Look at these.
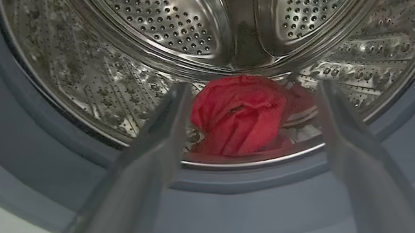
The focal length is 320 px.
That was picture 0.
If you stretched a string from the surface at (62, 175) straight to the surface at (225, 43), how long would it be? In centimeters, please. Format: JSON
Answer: {"result_cm": 39.3}
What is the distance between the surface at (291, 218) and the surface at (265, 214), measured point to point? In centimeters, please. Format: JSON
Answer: {"result_cm": 2.3}
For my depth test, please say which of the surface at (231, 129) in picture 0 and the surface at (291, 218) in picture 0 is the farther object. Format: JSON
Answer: {"result": "surface at (231, 129) in picture 0"}
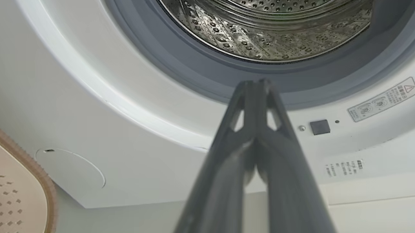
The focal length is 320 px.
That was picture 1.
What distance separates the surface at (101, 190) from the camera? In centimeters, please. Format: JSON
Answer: {"result_cm": 57.3}
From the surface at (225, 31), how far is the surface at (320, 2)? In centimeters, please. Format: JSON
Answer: {"result_cm": 22.7}
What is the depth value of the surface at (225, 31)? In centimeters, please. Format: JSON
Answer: {"result_cm": 67.7}
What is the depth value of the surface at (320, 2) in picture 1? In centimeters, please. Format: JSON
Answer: {"result_cm": 66.7}
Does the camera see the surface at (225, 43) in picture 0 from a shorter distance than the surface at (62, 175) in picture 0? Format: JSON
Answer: {"result": false}
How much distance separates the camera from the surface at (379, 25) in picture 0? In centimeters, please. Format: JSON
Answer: {"result_cm": 44.5}
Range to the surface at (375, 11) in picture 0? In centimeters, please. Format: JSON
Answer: {"result_cm": 46.4}
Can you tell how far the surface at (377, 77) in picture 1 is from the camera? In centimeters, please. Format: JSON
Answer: {"result_cm": 32.5}
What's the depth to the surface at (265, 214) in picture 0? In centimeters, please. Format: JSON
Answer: {"result_cm": 27.5}
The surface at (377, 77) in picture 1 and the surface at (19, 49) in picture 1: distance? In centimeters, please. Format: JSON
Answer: {"result_cm": 40.3}
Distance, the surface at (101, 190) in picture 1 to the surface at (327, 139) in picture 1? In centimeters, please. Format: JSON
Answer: {"result_cm": 37.5}
